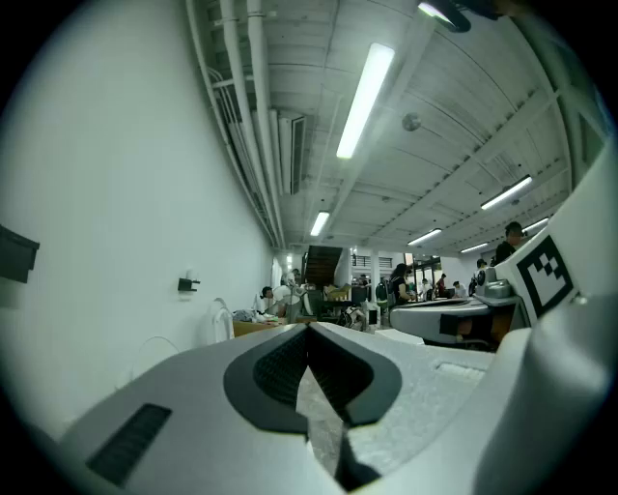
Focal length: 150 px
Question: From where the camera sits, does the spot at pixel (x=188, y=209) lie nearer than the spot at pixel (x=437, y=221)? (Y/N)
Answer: Y

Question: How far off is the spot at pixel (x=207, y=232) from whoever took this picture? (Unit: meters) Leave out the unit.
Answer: 1.28

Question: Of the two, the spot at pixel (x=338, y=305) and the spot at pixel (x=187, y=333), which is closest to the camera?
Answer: spot at pixel (x=187, y=333)

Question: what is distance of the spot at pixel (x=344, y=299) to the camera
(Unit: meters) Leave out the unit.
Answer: 4.23

